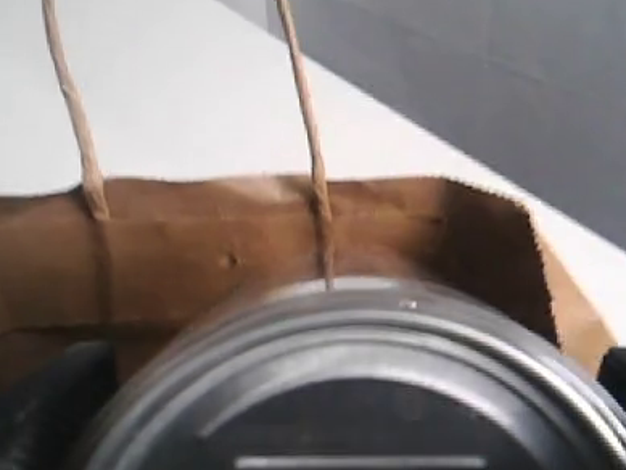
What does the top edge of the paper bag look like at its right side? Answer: Jagged, with small zigzag teeth
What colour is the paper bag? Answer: Brown
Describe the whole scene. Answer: A round metallic object with a shiny silver rim and a dark centre fills the bottom of the view, in front of or over an open brown paper bag with twisted handles. The bag is against a white surface, with a grey area at the upper right. Dark parts, probably the gripper's fingers, show at the lower left and right edges.
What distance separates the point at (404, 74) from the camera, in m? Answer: 1.103
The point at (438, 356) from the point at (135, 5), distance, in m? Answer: 0.749
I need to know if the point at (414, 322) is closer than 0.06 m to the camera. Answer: no
